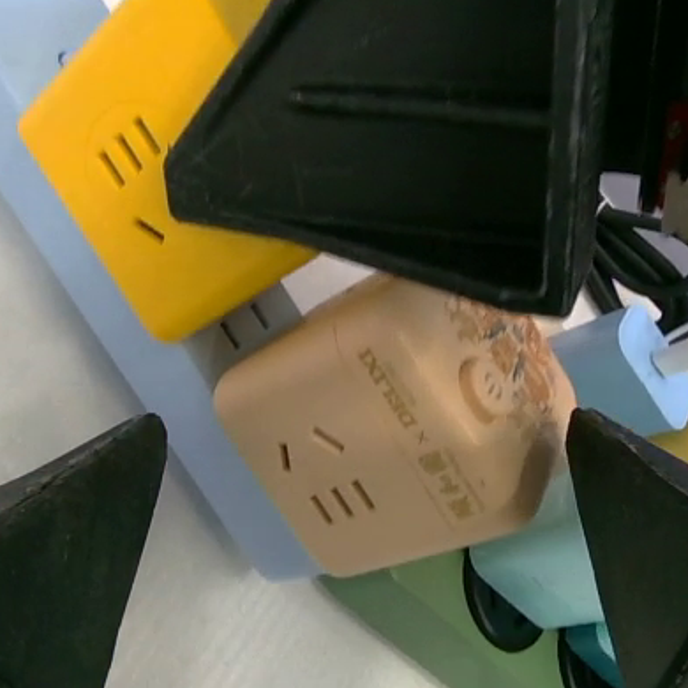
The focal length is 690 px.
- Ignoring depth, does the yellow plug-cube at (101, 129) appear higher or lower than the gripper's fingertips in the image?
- In the image, the yellow plug-cube at (101, 129) appears higher than the gripper's fingertips.
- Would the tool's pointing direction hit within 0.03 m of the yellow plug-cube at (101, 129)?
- no
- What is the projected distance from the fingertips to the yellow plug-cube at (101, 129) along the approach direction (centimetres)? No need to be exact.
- That'd be 3 cm.
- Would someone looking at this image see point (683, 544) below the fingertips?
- Yes.
